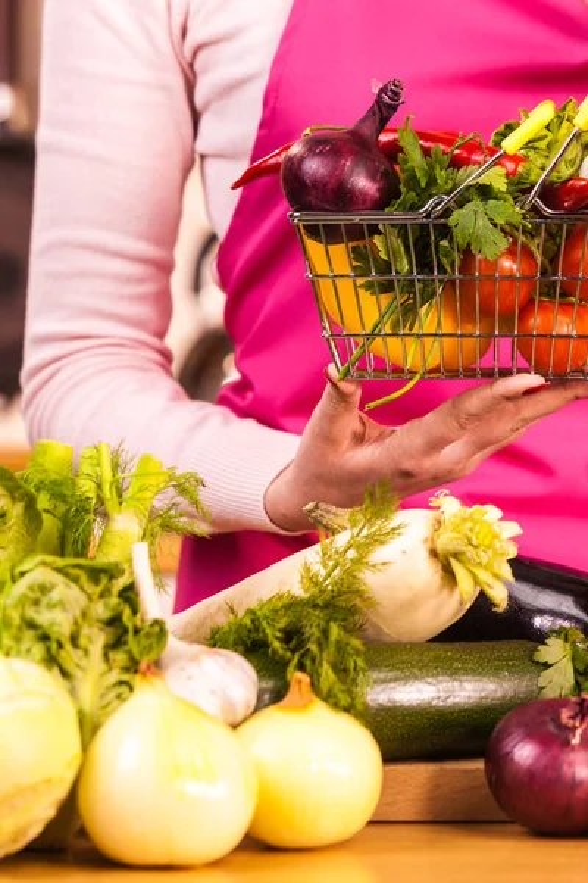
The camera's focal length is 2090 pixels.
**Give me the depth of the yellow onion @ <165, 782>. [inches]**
Its depth is about 35 inches.

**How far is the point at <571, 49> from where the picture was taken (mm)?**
It's 1427 millimetres away.

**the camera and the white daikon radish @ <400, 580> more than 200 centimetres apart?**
nope

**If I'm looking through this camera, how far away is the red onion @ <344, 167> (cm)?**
103 centimetres, roughly.

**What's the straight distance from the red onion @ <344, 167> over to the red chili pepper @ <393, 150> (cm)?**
Roughly 5 centimetres in a straight line.

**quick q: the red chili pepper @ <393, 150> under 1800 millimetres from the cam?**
yep

